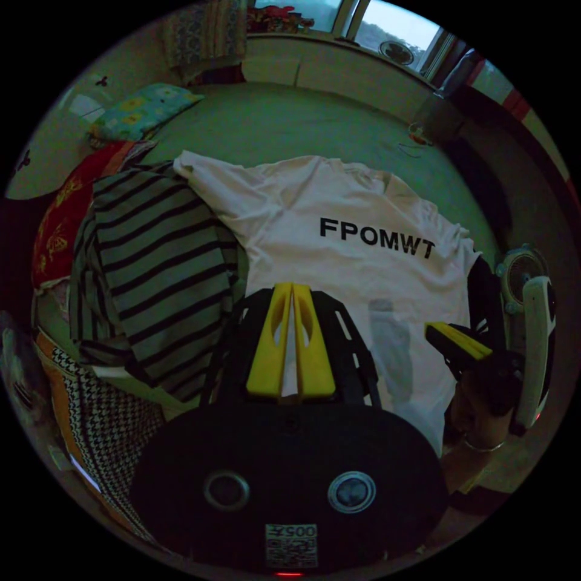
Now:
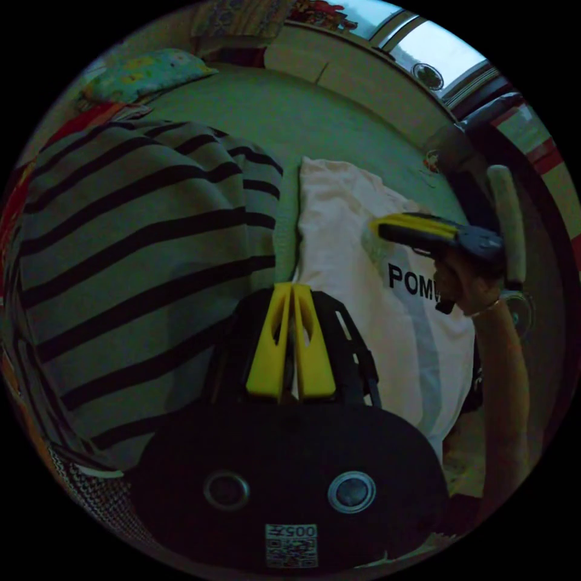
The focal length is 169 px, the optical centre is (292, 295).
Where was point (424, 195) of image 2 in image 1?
[403, 165]
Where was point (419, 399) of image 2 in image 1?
[397, 345]
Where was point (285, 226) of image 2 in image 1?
hidden
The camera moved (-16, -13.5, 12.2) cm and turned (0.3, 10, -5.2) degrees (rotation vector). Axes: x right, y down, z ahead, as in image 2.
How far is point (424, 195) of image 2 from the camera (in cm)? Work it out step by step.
Match in image 1: (403, 165)
Lens distortion: too large to triangulate
Depth by eye ≈ 68.3 cm
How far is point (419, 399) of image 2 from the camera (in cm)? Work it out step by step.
Match in image 1: (397, 345)
Lens distortion: too large to triangulate
Depth by eye ≈ 36.6 cm
